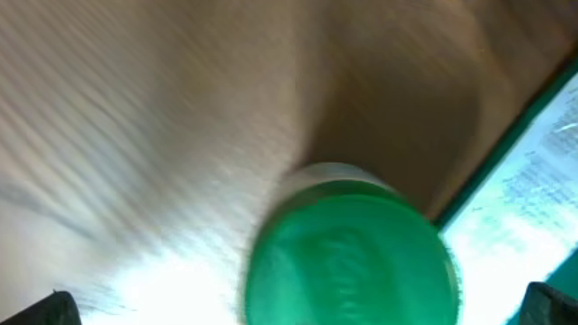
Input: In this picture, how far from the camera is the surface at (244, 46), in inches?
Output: Looks like 8.1 in.
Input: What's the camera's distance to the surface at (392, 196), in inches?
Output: 5.7 in or so.
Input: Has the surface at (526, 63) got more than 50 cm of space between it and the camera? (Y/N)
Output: N
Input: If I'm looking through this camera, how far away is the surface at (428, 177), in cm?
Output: It's roughly 21.1 cm from the lens.
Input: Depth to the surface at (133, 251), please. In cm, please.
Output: The camera is 21.6 cm from the surface at (133, 251).
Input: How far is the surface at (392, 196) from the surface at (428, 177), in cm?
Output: 7.3 cm
